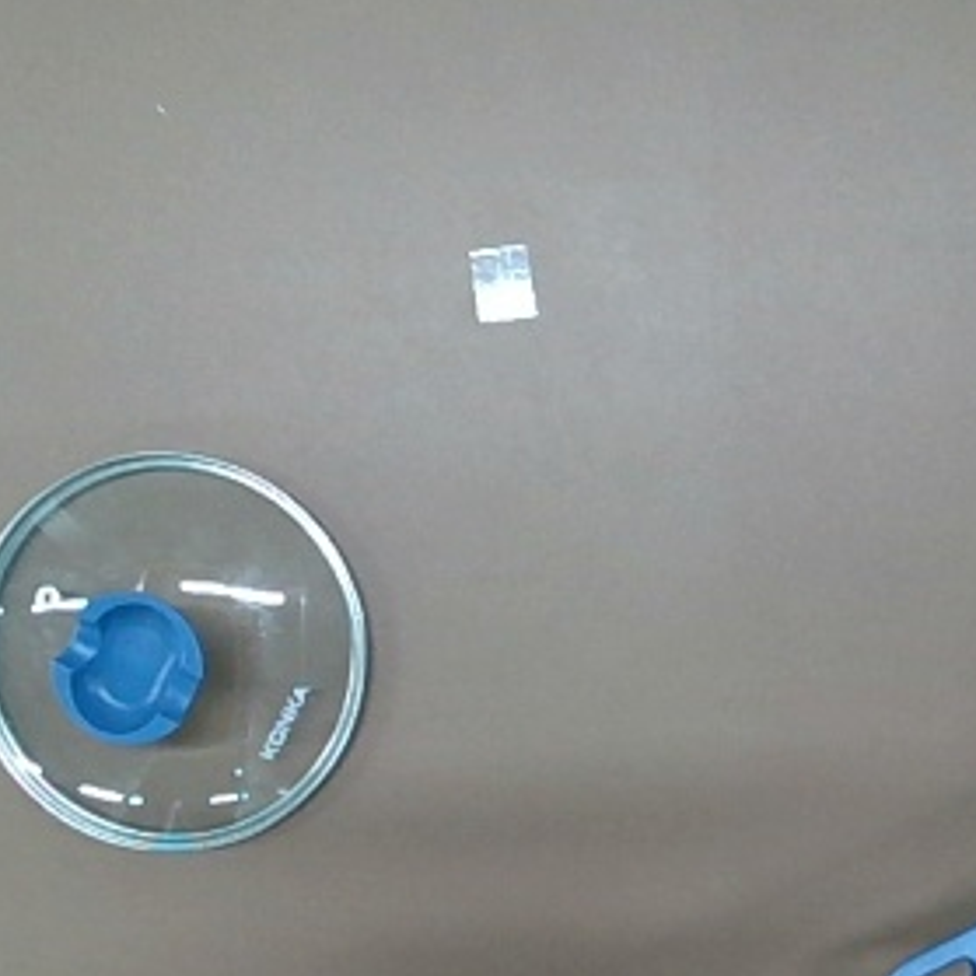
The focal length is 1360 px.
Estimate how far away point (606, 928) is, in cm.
59.2
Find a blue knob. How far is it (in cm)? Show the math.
Location: (127, 676)
Edge pixels: (96, 732), (166, 607)
Apparent size = √((166 - 96)² + (732 - 607)²) = 143 px
True size ≈ 5.6 cm
Depth = focal length × true size / apparent size = 1360 × 5.6 / 143 = 53.3 cm
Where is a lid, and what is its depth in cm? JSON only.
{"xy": [166, 617], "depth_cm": 52.3}
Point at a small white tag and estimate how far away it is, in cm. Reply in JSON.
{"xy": [498, 267], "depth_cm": 56.8}
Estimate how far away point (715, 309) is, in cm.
56.9
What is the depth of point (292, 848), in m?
0.591
